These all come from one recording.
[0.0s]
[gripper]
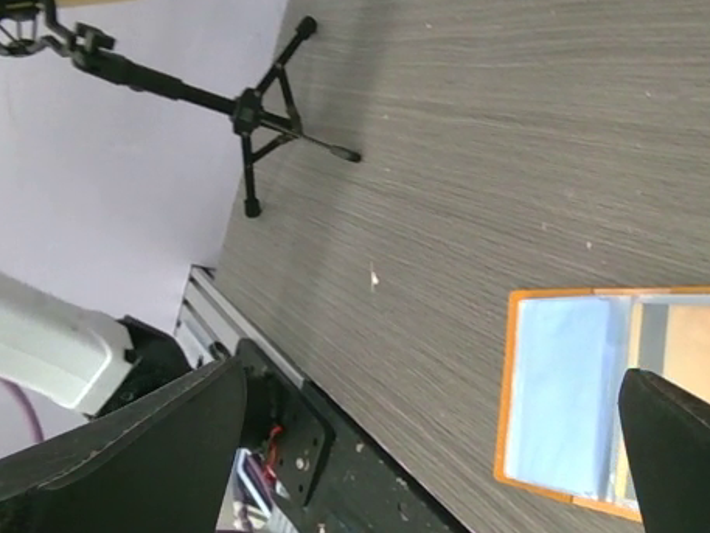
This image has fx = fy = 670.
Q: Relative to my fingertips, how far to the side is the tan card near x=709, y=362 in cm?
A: Right: 11.2 cm
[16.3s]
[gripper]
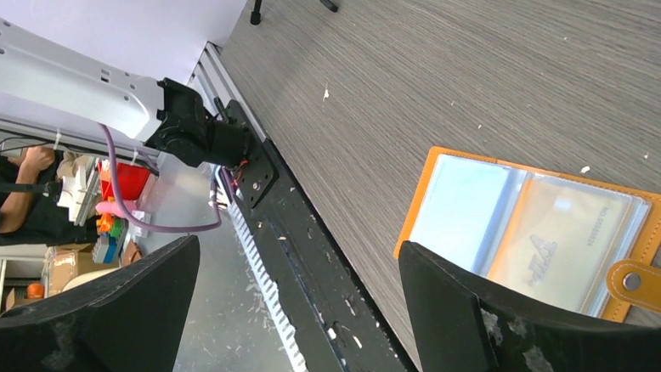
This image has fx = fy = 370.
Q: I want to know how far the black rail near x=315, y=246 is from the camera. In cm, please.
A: About 41.4 cm
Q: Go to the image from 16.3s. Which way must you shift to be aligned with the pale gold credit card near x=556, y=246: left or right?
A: Right
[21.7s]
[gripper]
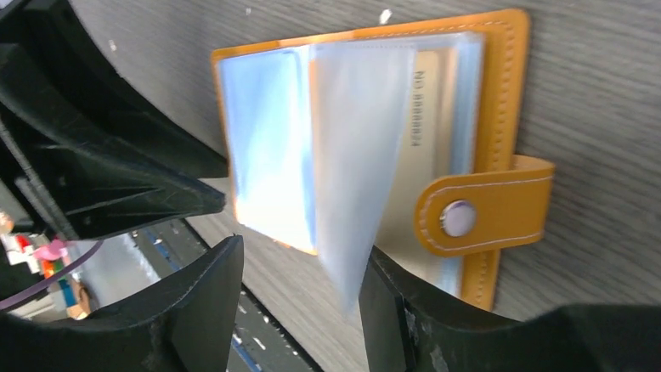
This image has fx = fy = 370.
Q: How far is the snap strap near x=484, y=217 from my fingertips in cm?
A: About 7.7 cm
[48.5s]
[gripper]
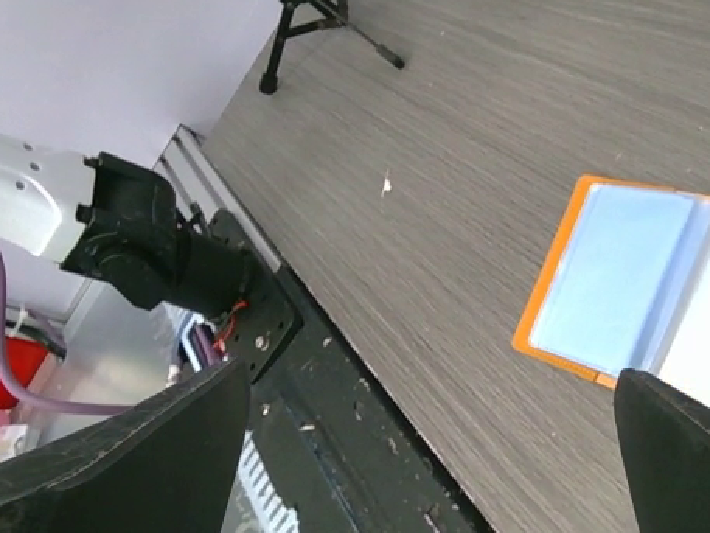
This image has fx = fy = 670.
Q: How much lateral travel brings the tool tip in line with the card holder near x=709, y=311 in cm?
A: Right: 12.2 cm
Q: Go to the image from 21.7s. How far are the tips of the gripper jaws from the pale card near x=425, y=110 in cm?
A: About 7.1 cm
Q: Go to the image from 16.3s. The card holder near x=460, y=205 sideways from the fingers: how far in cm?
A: Right: 12.6 cm
